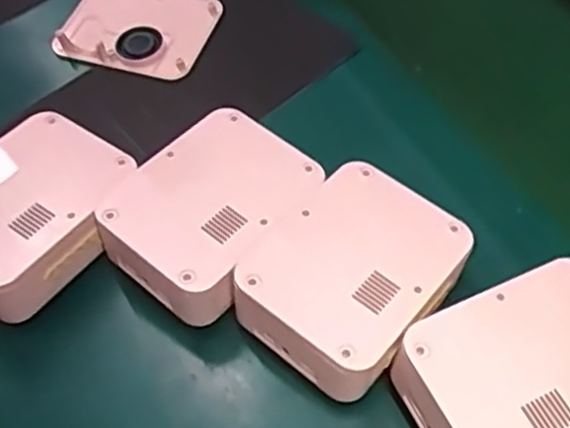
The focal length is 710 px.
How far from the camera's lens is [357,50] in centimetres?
58.0

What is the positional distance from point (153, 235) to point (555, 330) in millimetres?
237

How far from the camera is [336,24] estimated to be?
1.911 feet

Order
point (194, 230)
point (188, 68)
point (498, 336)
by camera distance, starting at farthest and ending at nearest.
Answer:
point (188, 68) > point (194, 230) > point (498, 336)

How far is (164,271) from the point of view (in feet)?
1.37

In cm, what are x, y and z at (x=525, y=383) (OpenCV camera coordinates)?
(12.6, 8.9, 37.6)

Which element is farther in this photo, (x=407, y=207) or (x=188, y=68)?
(x=188, y=68)

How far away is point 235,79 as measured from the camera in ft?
1.89

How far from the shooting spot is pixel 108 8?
61.6cm

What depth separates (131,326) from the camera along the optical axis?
46.6 centimetres

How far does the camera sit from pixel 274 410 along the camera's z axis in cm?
43.3

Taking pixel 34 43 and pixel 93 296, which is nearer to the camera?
pixel 93 296

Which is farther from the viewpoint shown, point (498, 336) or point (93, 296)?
point (93, 296)

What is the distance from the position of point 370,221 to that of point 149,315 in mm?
157

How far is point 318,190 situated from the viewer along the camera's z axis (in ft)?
1.48

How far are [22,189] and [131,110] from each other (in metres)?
0.15

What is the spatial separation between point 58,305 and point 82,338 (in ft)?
0.09

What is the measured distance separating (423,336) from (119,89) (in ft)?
1.09

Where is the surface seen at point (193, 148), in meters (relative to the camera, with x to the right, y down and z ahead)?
(-0.062, -0.044, 0.479)

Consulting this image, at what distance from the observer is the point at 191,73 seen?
0.57m

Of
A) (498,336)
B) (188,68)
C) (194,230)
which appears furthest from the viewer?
(188,68)

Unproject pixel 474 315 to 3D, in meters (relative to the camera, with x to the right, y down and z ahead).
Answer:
(0.105, 0.056, 0.397)

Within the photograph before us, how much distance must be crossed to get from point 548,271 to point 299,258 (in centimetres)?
14.6
